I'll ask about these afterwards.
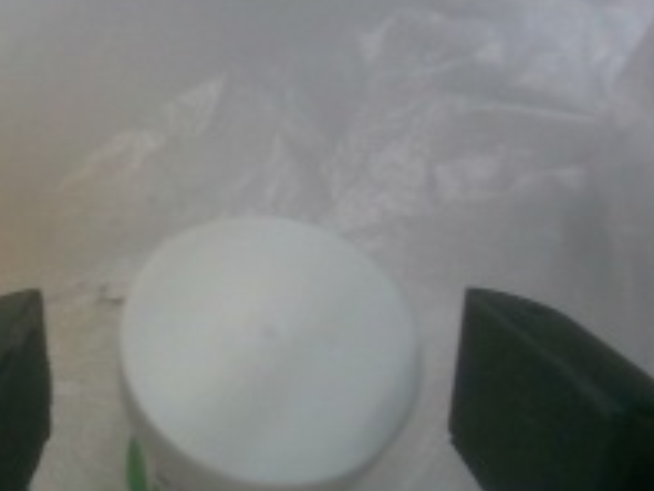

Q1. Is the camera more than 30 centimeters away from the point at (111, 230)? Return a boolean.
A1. false

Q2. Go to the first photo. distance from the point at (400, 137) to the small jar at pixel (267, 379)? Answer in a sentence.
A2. It's about 11.8 centimeters.

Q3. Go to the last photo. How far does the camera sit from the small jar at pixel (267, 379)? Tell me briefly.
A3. Roughly 9.8 centimeters.

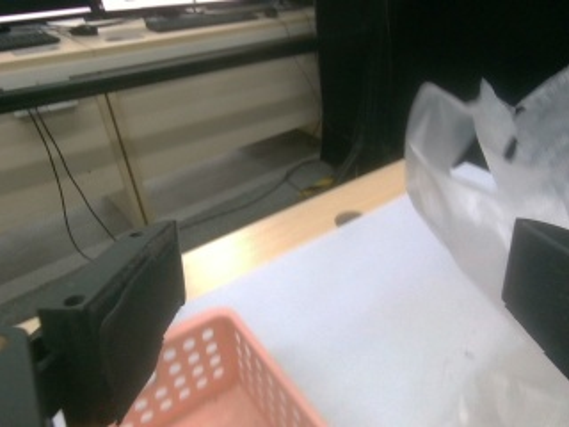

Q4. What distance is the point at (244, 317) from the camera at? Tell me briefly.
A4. Approximately 39.5 centimeters.

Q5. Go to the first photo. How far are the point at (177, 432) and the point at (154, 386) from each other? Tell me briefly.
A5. Roughly 0.7 centimeters.

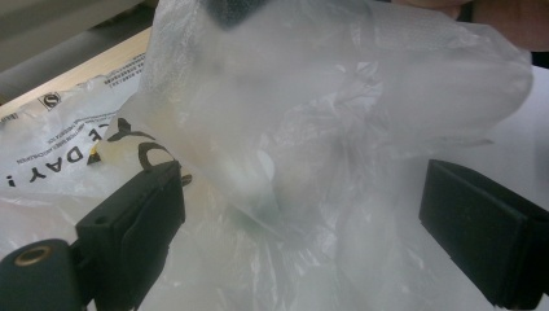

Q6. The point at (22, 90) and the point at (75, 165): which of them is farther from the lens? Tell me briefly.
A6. The point at (22, 90), by depth.

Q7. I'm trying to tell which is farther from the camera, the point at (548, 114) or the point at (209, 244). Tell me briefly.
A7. Farther: the point at (548, 114)

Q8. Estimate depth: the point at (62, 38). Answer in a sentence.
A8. I'd say 127.7 centimeters.

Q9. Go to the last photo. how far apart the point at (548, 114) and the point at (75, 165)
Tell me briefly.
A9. ~49.1 centimeters

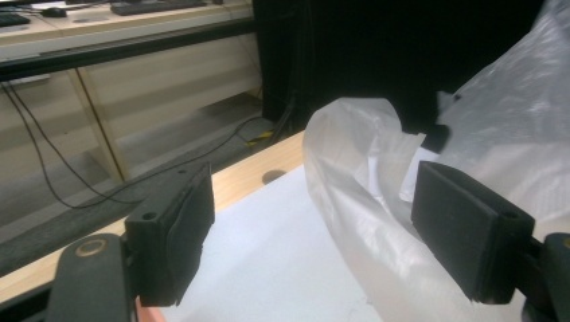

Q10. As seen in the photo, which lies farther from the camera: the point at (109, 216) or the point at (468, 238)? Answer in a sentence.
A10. It would be the point at (109, 216).

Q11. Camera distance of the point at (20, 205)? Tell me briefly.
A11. Around 133.0 centimeters.

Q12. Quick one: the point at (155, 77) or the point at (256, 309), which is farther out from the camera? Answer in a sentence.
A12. I'd go with the point at (155, 77).

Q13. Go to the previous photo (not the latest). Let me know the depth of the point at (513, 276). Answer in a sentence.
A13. It's 6.4 centimeters away.

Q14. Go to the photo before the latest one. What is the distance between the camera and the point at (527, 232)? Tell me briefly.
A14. Close to 6.1 centimeters.

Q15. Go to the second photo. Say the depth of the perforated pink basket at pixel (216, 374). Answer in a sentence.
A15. I'd estimate 31.8 centimeters.

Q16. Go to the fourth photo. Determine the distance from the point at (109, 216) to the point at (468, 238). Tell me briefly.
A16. ~149.3 centimeters

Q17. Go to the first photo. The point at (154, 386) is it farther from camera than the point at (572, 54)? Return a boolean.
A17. false

